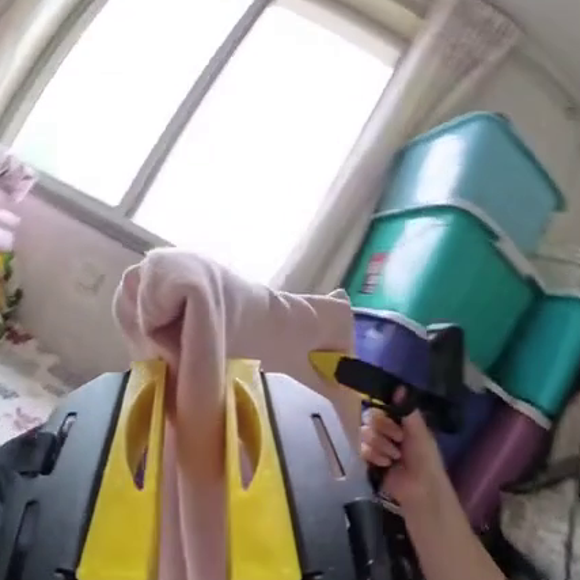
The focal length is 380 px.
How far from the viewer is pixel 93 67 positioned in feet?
4.88

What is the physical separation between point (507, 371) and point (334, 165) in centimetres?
107.0

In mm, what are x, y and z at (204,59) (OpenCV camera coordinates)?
(-328, -1062, 1563)

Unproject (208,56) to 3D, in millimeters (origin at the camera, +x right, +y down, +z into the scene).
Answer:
(-309, -1076, 1565)

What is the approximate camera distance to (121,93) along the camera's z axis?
1510mm

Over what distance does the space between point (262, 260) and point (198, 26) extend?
1159mm

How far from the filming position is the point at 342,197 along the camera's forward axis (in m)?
1.27

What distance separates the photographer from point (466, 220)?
2.905ft

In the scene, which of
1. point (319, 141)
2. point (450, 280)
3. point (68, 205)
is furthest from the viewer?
point (319, 141)

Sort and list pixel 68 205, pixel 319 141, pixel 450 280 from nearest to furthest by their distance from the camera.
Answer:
pixel 450 280 < pixel 68 205 < pixel 319 141

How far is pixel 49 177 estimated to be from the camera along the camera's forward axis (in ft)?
4.33

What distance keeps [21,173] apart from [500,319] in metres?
1.41

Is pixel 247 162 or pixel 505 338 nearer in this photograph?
pixel 505 338

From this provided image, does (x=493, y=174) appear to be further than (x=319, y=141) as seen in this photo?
No

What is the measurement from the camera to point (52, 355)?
1228 millimetres

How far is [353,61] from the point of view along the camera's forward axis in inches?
66.59

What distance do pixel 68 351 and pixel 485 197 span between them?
144.4 centimetres

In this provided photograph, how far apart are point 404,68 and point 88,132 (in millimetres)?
1374

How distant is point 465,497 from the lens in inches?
34.35

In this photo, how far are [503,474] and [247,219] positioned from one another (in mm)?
1278

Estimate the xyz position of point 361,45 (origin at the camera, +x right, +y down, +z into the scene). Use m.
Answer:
(0.406, -1.191, 1.706)

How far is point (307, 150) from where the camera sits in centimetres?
163.1

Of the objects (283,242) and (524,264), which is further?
(283,242)
